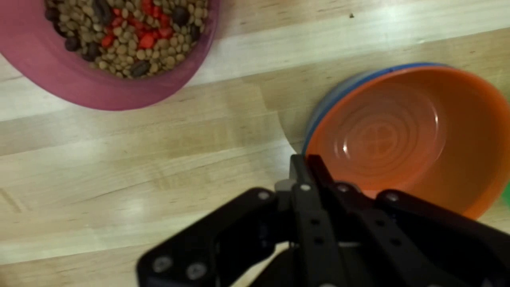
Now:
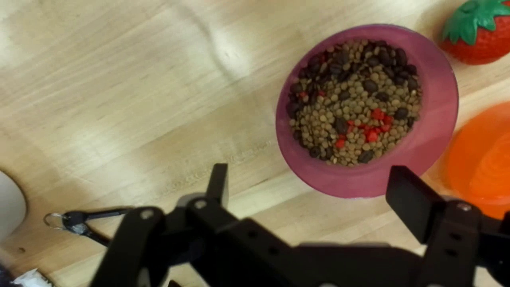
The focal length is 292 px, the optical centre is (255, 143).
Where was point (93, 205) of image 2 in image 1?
out of view
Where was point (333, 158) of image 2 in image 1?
[99, 60]
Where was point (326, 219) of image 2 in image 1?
[108, 148]
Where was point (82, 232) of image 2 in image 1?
out of view
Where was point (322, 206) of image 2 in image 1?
[101, 130]
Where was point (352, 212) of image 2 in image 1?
[140, 147]
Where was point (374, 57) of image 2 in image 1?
out of view
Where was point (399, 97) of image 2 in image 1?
out of view
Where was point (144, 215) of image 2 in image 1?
on the gripper
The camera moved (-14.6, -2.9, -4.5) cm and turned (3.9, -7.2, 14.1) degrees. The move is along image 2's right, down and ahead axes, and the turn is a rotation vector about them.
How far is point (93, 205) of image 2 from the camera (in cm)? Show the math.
In image 1: out of view, so can't triangulate
Depth ≈ 27.8 cm
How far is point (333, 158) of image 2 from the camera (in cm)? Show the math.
In image 1: (99, 60)
Lens distortion: small
Corrected for the turn = (99, 60) rotated by (-3.9, 7.2, -14.1) degrees = (133, 118)
Parallax in x = 133 − 333 = -200 px
Pixels from centre = 133 − 255 = -122 px
Depth = (focal length × move right − pixels from centre × move ahead) / parallax = (292 × (-14.6) − (-122) × (-4.5)) / (-200) = (-4263.2 − 549) / (-200) = -4812.2 / (-200) = 24.1 cm
